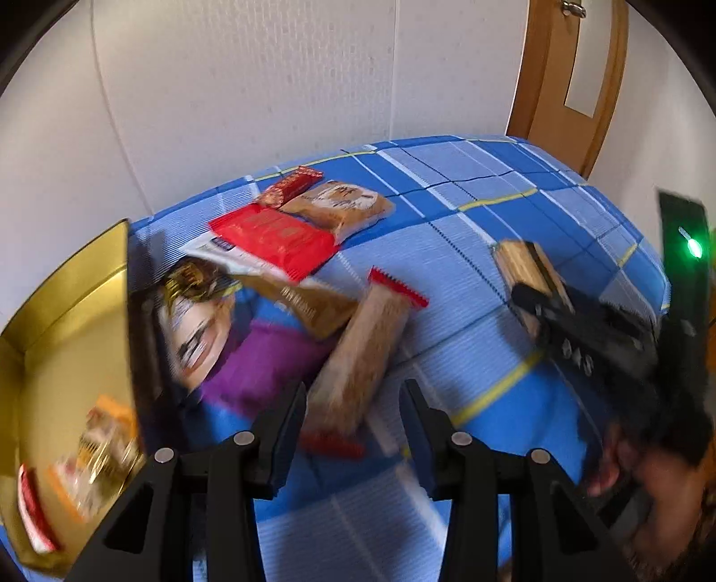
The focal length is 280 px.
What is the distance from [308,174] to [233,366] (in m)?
0.22

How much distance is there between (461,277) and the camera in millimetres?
205

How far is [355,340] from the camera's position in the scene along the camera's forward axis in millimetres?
149

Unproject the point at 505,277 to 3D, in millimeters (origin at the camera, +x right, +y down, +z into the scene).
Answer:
(123, -29, 198)

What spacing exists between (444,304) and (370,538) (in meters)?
0.16

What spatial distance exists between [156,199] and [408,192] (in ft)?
1.08

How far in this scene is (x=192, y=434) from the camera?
13.7 centimetres

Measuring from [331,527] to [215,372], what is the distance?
107 millimetres

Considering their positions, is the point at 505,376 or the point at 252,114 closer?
the point at 505,376

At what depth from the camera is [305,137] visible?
0.33 meters

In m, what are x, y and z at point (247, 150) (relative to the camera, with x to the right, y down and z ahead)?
(-0.143, -0.220, 0.307)

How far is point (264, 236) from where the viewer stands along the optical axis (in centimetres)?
20.2

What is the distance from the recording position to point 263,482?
63 millimetres

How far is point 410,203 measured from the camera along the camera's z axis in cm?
25.9

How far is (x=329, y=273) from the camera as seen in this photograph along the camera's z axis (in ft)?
0.68

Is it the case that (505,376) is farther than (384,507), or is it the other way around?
(505,376)

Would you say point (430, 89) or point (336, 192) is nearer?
point (336, 192)

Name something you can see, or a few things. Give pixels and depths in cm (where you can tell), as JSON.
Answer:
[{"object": "gold box", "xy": [58, 358]}, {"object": "purple packet", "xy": [264, 358], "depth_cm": 14.0}, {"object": "red packet", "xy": [278, 235], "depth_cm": 20.1}, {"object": "tan packet", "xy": [345, 202], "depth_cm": 21.9}]
